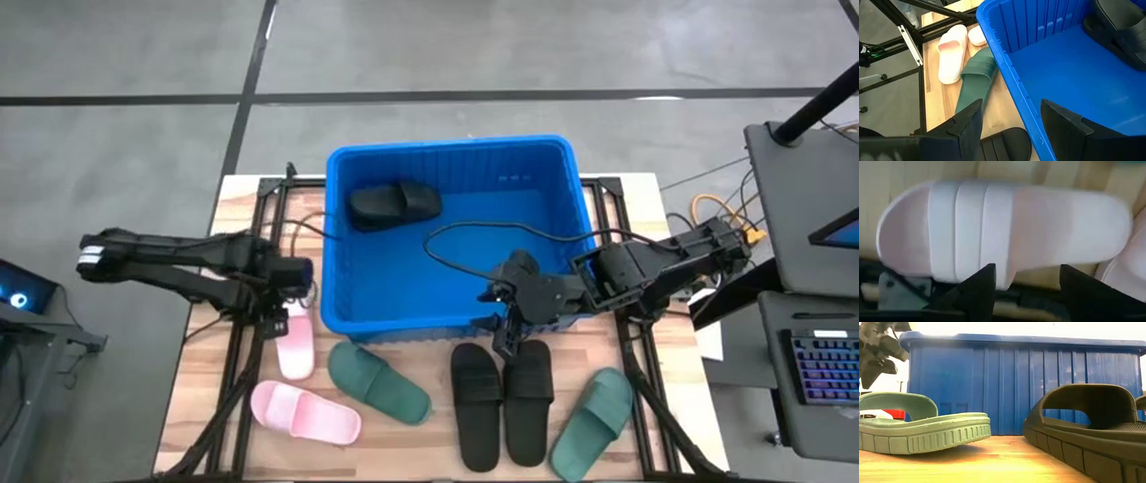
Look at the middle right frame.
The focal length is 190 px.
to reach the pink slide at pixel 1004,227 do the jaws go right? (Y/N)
N
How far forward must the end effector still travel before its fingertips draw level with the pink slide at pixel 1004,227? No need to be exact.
0.04 m
